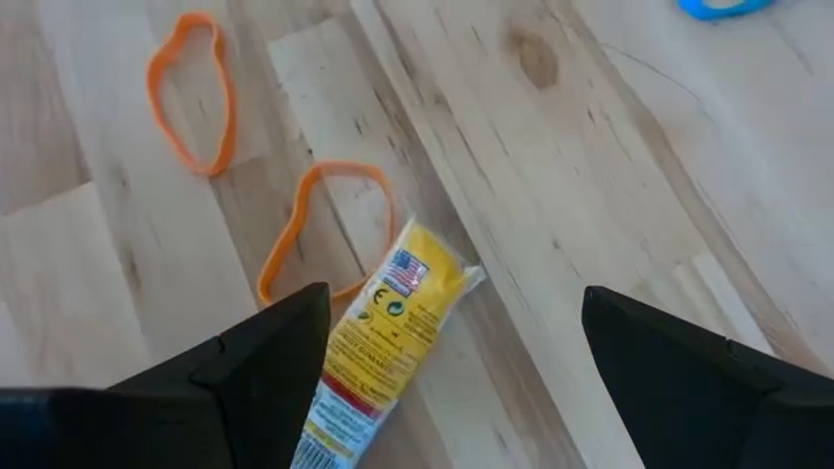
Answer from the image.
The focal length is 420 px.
Operator: The yellow packet at (x=379, y=344) — how much sideways and how much up or down to line up?
Robot: 24 mm to the left and 27 mm down
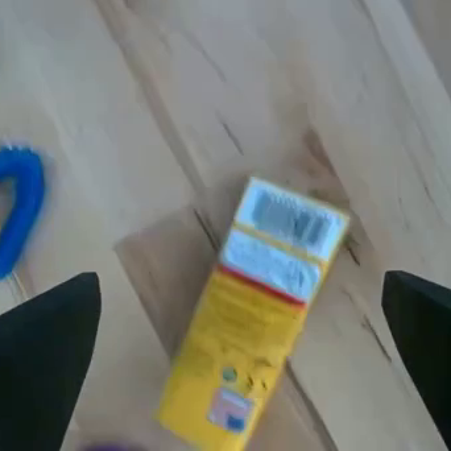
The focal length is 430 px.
Operator: The yellow packet — how much sideways and how much up or down to line up?
Robot: 6 mm to the right and 26 mm down
